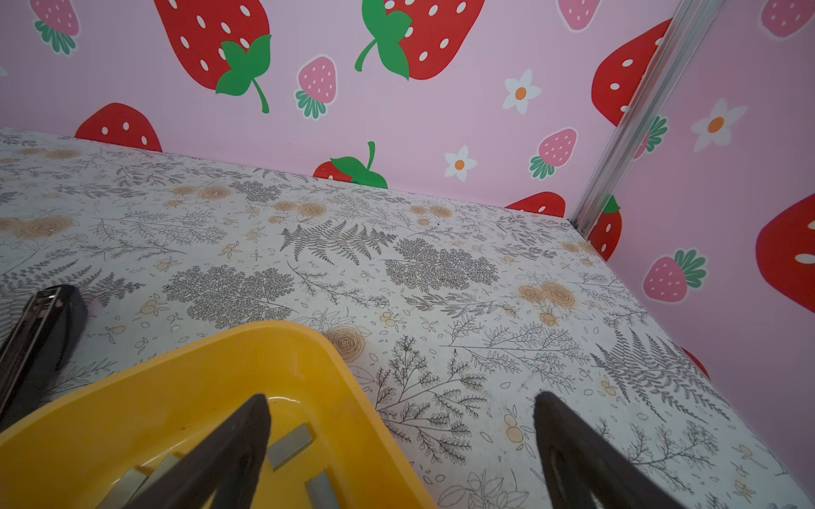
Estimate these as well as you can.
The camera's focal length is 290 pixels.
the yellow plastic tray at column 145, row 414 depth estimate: 16 centimeters
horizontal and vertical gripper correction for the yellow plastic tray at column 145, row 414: Left by 15 centimeters; down by 7 centimeters
